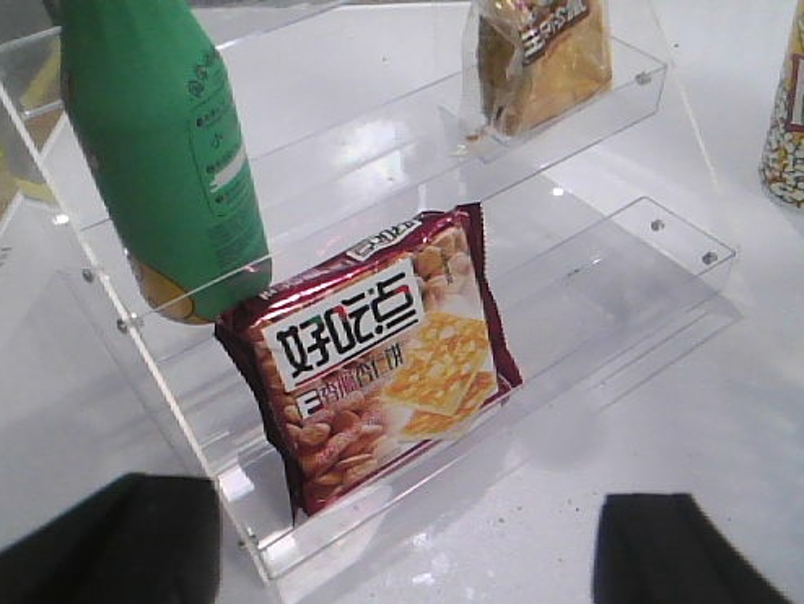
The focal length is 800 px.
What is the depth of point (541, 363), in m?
0.50
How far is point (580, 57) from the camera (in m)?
0.46
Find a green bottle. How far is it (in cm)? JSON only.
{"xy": [145, 85], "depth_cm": 30.4}
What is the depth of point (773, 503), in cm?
42.3
